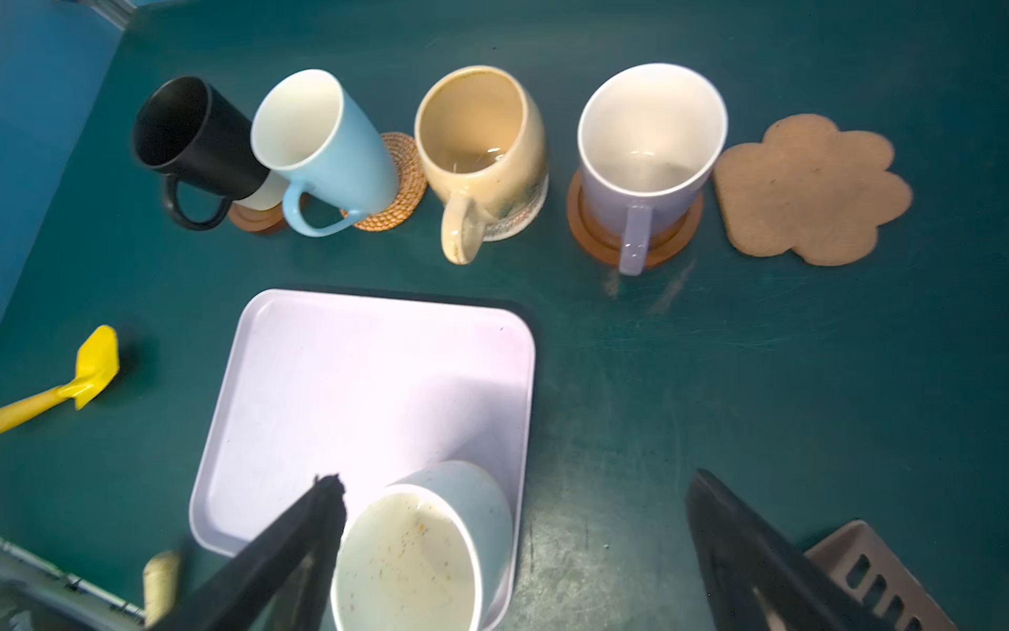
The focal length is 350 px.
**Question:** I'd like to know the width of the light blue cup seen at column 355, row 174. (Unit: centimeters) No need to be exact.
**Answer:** roughly 8 centimeters

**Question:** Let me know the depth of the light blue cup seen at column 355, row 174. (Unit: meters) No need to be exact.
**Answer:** The camera is 0.30 meters from the light blue cup seen at column 355, row 174.

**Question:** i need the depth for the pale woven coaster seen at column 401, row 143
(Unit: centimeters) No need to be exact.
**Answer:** 38 centimeters from the camera.

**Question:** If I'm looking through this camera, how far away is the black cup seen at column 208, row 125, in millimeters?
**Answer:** I'd say 303 millimeters.

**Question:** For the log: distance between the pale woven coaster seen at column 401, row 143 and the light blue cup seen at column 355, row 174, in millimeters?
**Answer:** Straight line: 101 millimeters.

